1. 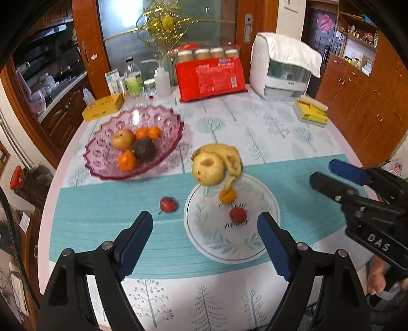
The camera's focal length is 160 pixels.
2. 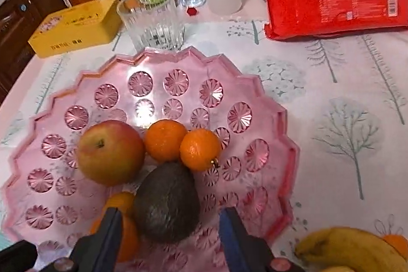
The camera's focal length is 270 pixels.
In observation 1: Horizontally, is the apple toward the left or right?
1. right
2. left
2
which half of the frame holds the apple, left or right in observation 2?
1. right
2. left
2
